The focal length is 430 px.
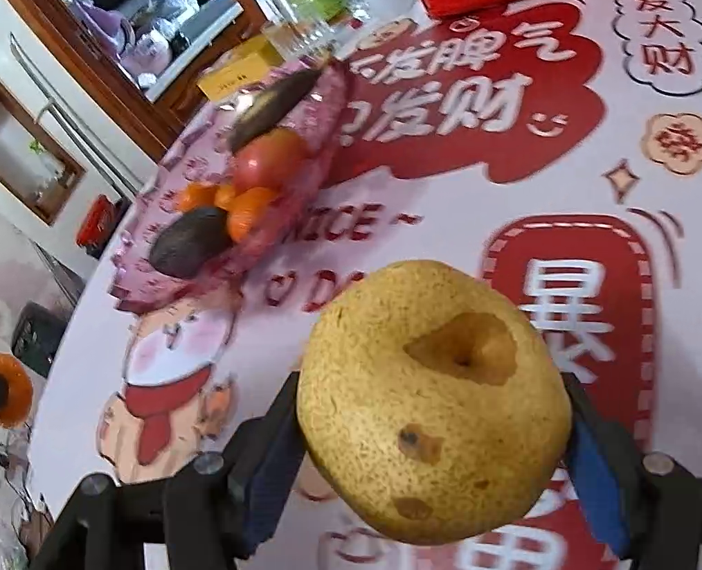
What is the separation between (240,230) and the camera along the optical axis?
0.28 metres

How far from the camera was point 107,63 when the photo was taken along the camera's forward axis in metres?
1.08

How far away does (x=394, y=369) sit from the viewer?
84 mm

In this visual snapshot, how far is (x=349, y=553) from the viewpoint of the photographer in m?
0.18

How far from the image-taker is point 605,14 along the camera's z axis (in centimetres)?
28.0

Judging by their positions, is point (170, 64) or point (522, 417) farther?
point (170, 64)

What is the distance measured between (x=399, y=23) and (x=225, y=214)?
37.0 centimetres

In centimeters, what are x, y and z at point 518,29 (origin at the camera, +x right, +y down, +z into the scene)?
(15.3, -25.0, 33.3)

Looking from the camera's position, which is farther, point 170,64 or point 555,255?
point 170,64

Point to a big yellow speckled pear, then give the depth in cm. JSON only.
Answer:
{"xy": [435, 404], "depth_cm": 7.8}

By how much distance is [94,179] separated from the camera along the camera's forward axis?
143.5 cm

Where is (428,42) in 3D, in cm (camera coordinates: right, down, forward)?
(7.5, -26.4, 40.2)

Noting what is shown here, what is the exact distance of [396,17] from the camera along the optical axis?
0.50 meters

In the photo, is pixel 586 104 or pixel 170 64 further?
pixel 170 64

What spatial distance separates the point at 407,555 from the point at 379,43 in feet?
1.70

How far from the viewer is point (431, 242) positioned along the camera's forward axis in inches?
9.92

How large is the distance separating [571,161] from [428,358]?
0.661ft

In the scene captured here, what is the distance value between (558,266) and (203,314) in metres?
0.28
